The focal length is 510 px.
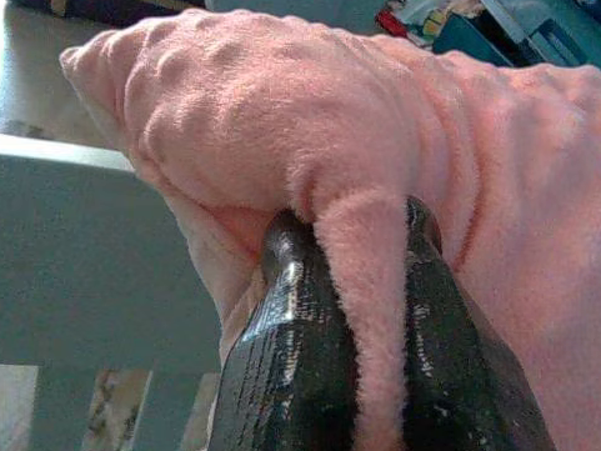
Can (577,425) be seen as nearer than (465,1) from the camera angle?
Yes

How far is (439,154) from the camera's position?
0.372ft

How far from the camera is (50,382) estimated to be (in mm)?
411

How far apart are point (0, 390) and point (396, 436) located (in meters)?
0.89

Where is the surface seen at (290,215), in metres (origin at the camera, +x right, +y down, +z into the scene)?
(-0.002, -0.002, 0.085)

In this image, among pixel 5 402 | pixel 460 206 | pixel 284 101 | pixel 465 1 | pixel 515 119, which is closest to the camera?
pixel 284 101

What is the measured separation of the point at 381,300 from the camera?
0.06 m

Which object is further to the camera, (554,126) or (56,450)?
(56,450)

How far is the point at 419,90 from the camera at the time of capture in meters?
0.13

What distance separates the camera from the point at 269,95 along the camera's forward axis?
0.09 meters

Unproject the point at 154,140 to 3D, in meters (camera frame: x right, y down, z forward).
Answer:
(-0.033, -0.019, 0.115)

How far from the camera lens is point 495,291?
0.10 m

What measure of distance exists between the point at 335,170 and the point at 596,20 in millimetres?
925

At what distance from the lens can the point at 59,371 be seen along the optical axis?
15.97 inches

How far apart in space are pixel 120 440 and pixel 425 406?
0.84m

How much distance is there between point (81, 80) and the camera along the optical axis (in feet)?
0.51

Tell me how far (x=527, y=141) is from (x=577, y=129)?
19 millimetres

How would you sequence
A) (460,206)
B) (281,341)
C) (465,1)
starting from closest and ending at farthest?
(281,341), (460,206), (465,1)

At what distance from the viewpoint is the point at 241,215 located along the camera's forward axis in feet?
0.35

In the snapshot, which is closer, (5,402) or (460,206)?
(460,206)

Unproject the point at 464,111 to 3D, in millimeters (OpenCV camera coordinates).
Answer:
(43, -30, 130)

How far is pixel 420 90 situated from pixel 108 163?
23.7 cm
